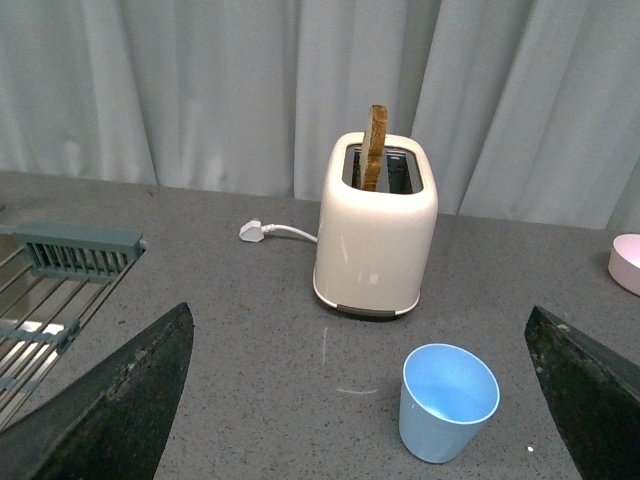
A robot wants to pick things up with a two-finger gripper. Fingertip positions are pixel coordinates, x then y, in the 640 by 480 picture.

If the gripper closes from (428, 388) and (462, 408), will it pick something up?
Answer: No

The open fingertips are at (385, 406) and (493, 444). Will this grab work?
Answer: Yes

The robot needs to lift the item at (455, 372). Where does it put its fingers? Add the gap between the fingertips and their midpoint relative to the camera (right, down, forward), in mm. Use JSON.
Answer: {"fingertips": [[395, 376], [495, 424]], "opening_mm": 90, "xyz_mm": [108, 134, 347]}

